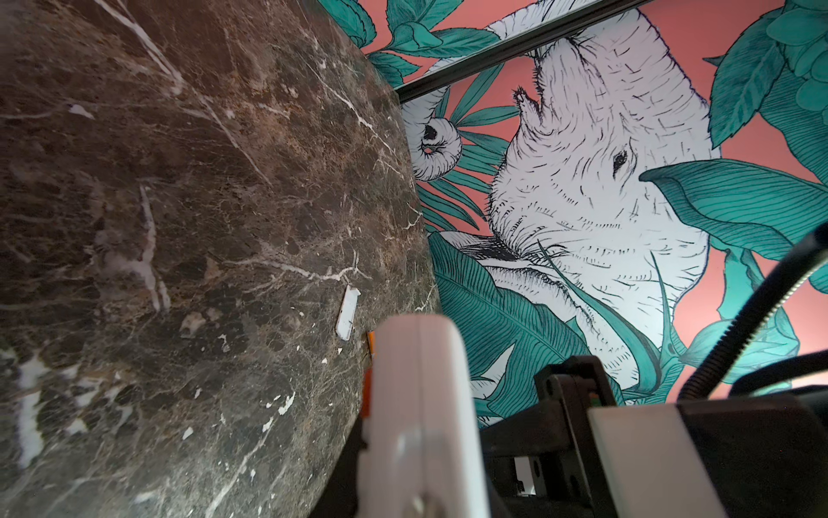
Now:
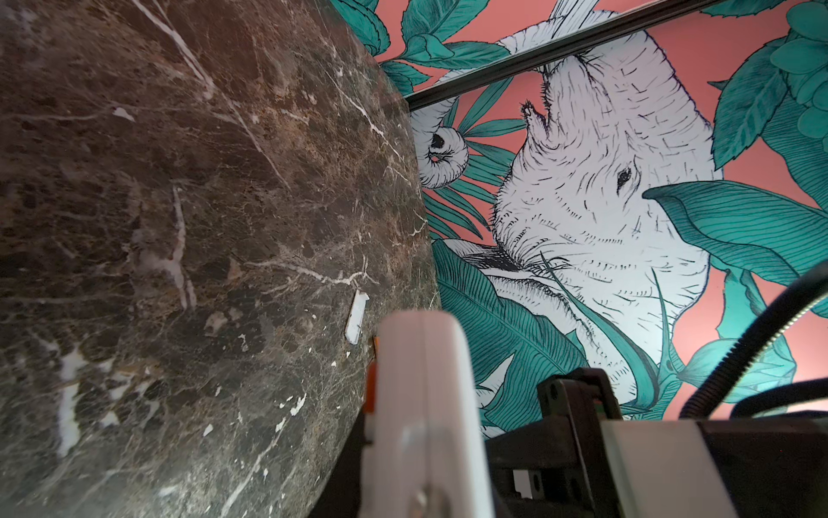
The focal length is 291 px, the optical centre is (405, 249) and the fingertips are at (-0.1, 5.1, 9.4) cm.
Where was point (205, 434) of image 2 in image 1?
[184, 437]
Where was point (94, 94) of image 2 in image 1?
[47, 91]
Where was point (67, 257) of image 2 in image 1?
[22, 262]
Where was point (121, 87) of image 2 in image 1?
[78, 84]
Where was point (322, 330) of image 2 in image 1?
[311, 327]
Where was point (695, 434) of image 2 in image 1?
[675, 416]
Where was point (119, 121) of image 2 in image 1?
[76, 119]
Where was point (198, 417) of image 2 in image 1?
[176, 420]
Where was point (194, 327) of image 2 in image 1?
[169, 329]
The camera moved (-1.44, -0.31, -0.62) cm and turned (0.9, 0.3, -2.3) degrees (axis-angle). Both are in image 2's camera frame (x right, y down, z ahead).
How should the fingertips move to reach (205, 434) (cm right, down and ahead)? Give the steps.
Same point in image 1: (184, 437)
Lens distortion: small
With the camera's turn undone = (184, 437) rotated by (-0.9, -0.3, 2.3) degrees = (172, 435)
Shift in x = 172 - 205 = -33 px
Pixels from centre = 172 - 405 = -233 px
Depth = (focal length * move right - pixels from centre * move ahead) / shift = (291 * (-1.44) - (-233) * (-0.62)) / (-33) = (-419.04 - 144.46) / (-33) = -563.5 / (-33) = 17.1 cm
Right of the camera ~ -11.8 cm
Down from the camera ~ 10.2 cm
Offset = (right, down, depth) - fingertips = (-11.8, 10.2, 17.1) - (-0.1, 5.1, 9.4) = (-11.7, 5.1, 7.7) cm
Between the fingers? no
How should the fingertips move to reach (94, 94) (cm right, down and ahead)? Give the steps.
Same point in image 1: (47, 91)
Lens distortion: small
With the camera's turn undone = (47, 91) rotated by (-0.9, -0.3, 2.3) degrees = (53, 82)
Shift in x = 53 - 94 = -41 px
Pixels from centre = 53 - 405 = -352 px
Depth = (focal length * move right - pixels from centre * move ahead) / shift = (291 * (-1.44) - (-352) * (-0.62)) / (-41) = (-419.04 - 218.24) / (-41) = -637.28 / (-41) = 15.5 cm
Right of the camera ~ -16.6 cm
Down from the camera ~ -7.8 cm
Offset = (right, down, depth) - fingertips = (-16.6, -7.8, 15.5) - (-0.1, 5.1, 9.4) = (-16.5, -12.9, 6.1) cm
Between the fingers? no
